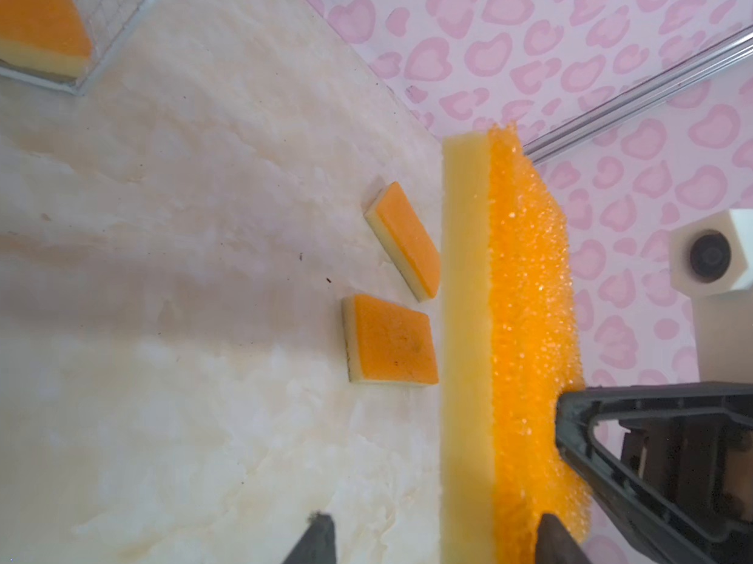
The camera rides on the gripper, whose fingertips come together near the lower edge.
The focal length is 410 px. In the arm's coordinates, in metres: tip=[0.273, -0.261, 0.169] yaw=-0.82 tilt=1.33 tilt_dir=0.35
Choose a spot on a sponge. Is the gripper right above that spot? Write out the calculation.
Sponge: at (396, 225)
Spot straight below the gripper: (428, 540)
Offset right in the picture: about 0.149 m, after correcting for the viewing angle (in raw pixels, the point is left of the landing spot)
Offset up in the picture: about 0.309 m
Picture right, in the arm's axes = (cos(yaw), sin(yaw)) = (cos(-0.82), sin(-0.82)) = (0.682, -0.731)
Picture up, in the arm's axes = (-sin(yaw), cos(yaw)) = (0.731, 0.682)
Move = offset right * picture right + offset up * picture up = 0.149 * (0.682, -0.731) + 0.309 * (0.731, 0.682) = (0.327, 0.102) m
New position = tip + move = (0.273, -0.261) + (0.327, 0.102) = (0.600, -0.159) m
Length of the move = sqrt(0.327^2 + 0.102^2) = 0.343 m
Lined up (within 0.02 m)? 0.343 >= 0.02, so no
